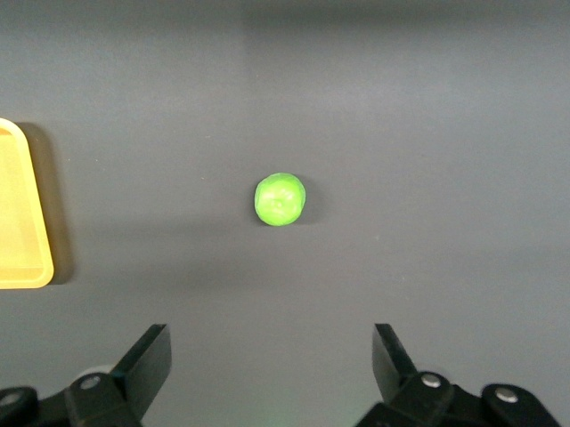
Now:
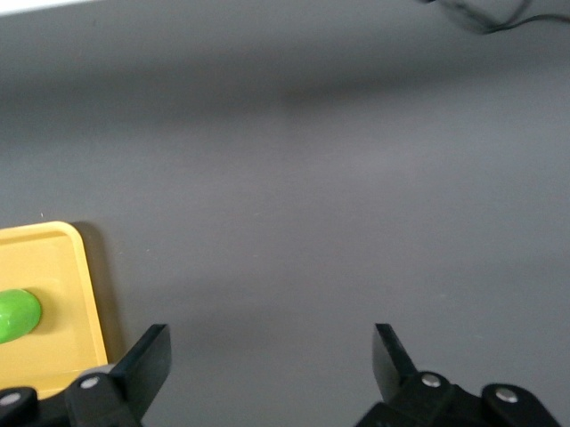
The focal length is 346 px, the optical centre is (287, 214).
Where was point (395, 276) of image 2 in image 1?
[334, 214]
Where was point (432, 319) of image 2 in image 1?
[362, 258]
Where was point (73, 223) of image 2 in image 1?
[19, 124]
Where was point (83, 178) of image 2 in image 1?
[29, 76]
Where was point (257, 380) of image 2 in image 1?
[195, 294]
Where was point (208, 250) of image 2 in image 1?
[156, 167]
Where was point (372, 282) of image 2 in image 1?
[311, 217]
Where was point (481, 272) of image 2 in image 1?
[415, 220]
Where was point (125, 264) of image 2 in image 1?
[72, 171]
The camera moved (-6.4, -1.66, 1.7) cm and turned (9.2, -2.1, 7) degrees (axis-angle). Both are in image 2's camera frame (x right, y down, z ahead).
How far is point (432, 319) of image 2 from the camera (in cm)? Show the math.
Same point in image 1: (362, 258)
Lens distortion: small
Corrected for the turn = (362, 258) rotated by (-9.2, 2.1, -7) degrees = (387, 306)
Parallax in x = 387 - 432 = -45 px
Pixels from centre = 387 - 287 = 100 px
Depth = (focal length · move right - pixels from centre · move ahead) / parallax = (346 · (-6.4) - 100 · 1.7) / (-45) = (-2214.4 - 170) / (-45) = -2384.4 / (-45) = 53.0 cm
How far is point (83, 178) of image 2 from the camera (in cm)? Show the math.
Same point in image 1: (29, 76)
Lens distortion: small
Corrected for the turn = (29, 76) rotated by (-9.2, 2.1, -7) degrees = (48, 168)
Parallax in x = 48 - 83 = -35 px
Pixels from centre = 48 - 287 = -239 px
Depth = (focal length · move right - pixels from centre · move ahead) / parallax = (346 · (-6.4) - (-239) · 1.7) / (-35) = (-2214.4 - (-406.3)) / (-35) = -1808.1 / (-35) = 51.7 cm
